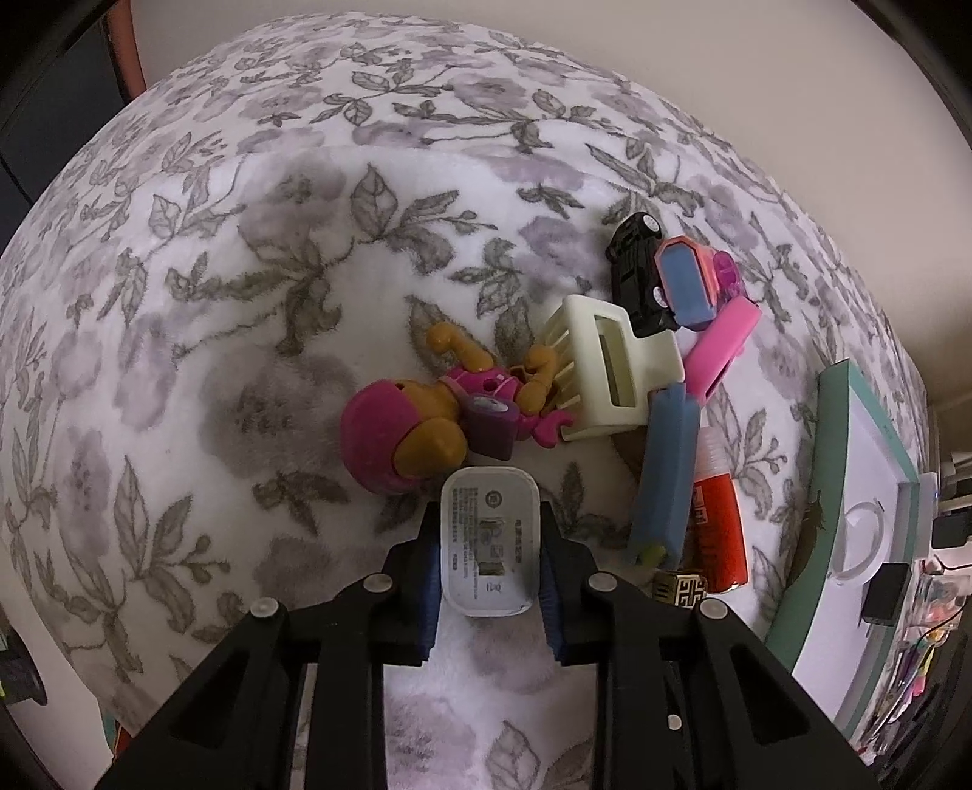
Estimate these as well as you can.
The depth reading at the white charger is four inches.
